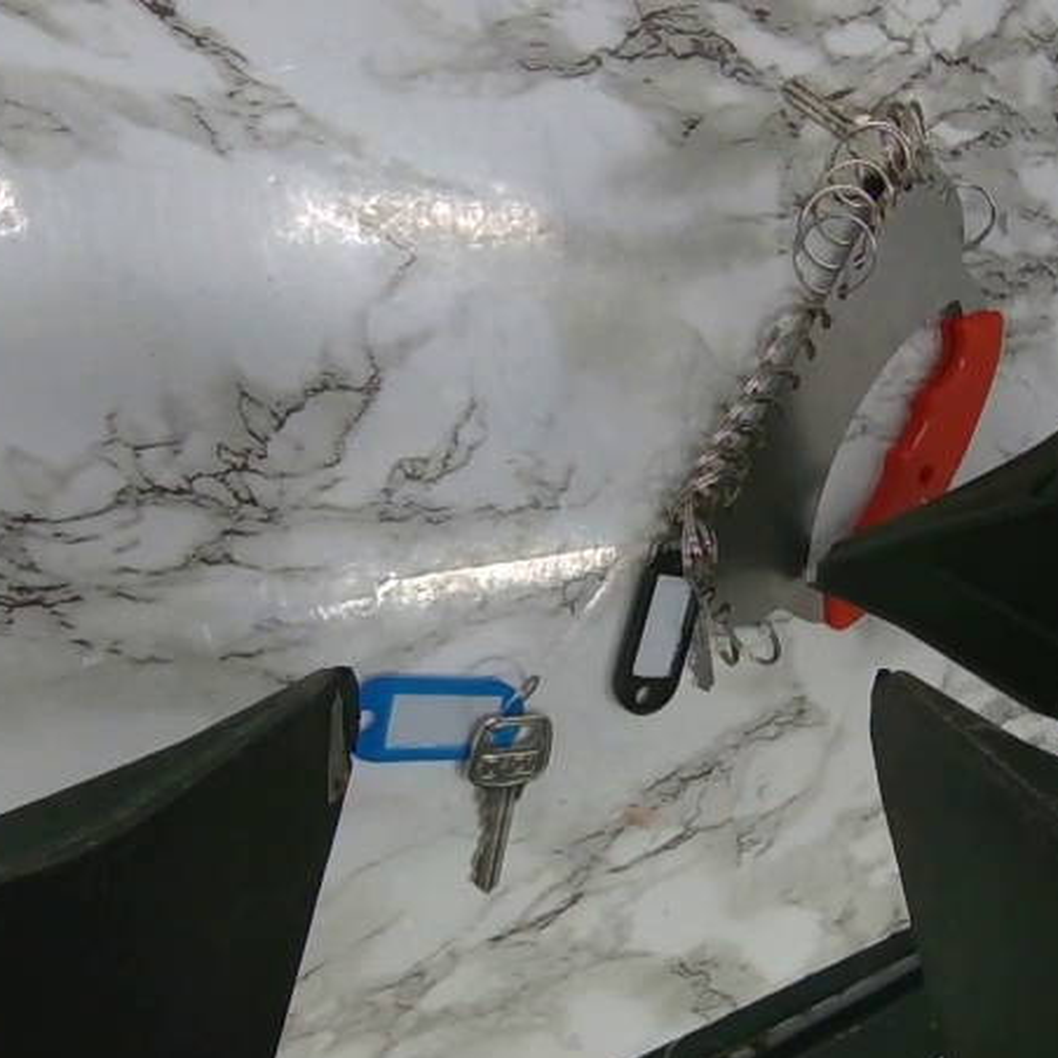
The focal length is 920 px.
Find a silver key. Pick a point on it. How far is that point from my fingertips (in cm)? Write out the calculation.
Where the fingertips would meet: pixel (609, 690), depth ≈ 14.9 cm
Silver key: pixel (505, 763), depth ≈ 24.5 cm
Ahead = object depth − fingertip depth = 24.5 − 14.9 = 9.6 cm
Right of the fingertips ≈ -3.2 cm
Down from the fingertips ≈ 3.2 cm
Straight-line distance = √(ahead² + right² + down²) = √(9.6² + (-3.2)² + 3.2²) = 10.6 cm
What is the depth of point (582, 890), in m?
0.28
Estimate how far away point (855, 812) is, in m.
0.34
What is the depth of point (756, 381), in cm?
26.6
